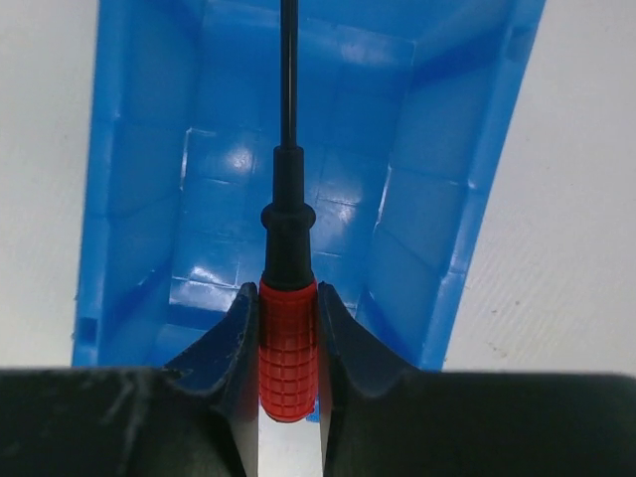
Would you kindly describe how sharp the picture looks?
Somewhat soft and slightly blurry
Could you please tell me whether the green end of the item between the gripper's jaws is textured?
That end is actually red rather than green, and it does look textured.
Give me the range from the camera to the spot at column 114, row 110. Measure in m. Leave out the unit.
0.155
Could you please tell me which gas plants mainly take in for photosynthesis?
Carbon dioxide
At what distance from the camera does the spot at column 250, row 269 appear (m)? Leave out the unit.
0.281
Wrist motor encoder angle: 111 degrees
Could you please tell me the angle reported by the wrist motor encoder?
111 degrees
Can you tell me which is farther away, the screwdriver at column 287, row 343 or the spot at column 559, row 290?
spot at column 559, row 290
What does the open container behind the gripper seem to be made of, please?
It seems to be made of smooth, slightly shiny plastic.
